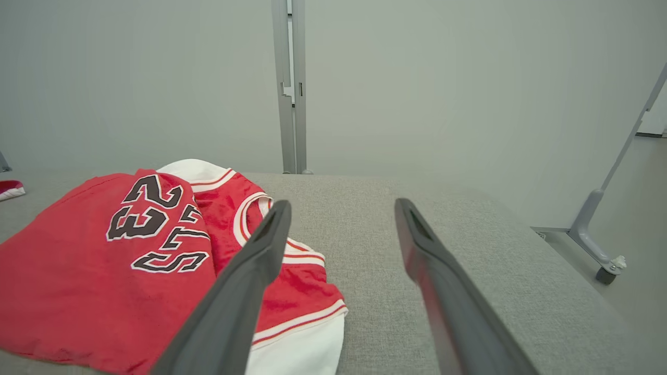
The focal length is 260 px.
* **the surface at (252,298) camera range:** 0.071 metres
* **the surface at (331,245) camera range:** 0.317 metres
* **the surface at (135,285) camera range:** 0.229 metres
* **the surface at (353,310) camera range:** 0.242 metres
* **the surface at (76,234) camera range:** 0.299 metres
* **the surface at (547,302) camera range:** 0.262 metres
